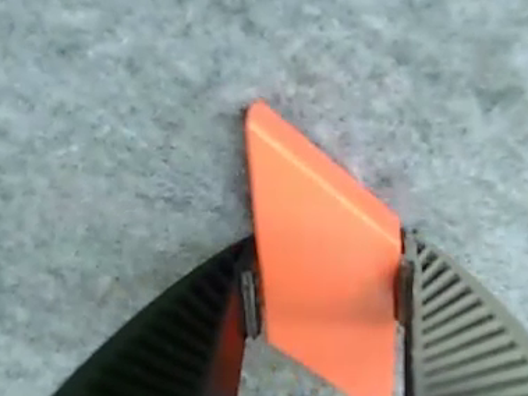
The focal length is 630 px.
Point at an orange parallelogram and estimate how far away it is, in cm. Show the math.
Position in the image: (329, 244)
Endpoints: (259, 265), (401, 251)
Span in the image = √((401 − 259)² + (265 − 251)²) = 143 px
Physical span ≈ 2.6 cm
Distance = focal length × physical span / span in the image = 630 × 2.6 / 143 = 11.5 cm
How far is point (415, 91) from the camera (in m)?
0.10
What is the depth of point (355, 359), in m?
0.13
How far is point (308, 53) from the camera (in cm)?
9.8
